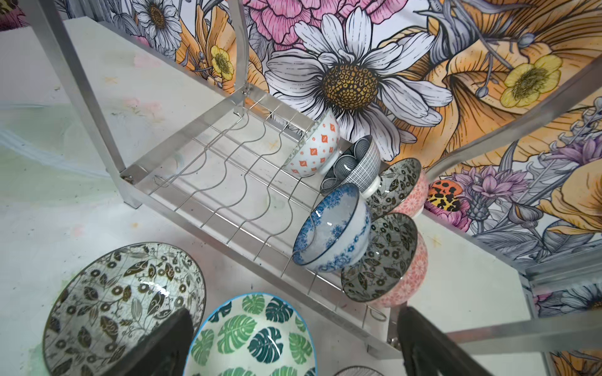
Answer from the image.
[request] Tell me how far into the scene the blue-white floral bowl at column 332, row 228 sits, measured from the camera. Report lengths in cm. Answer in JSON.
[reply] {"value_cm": 31.4}
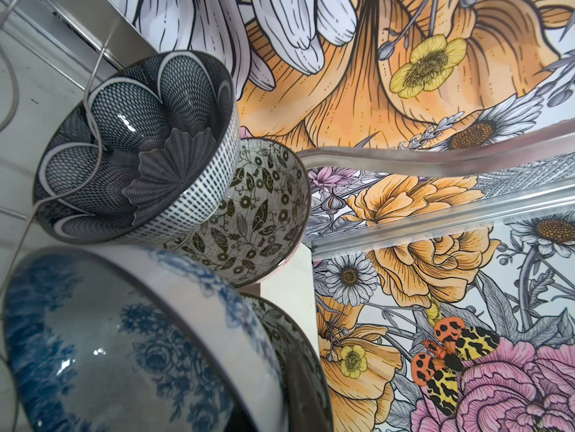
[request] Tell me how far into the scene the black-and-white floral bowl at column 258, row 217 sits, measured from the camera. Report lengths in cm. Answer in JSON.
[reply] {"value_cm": 22.2}
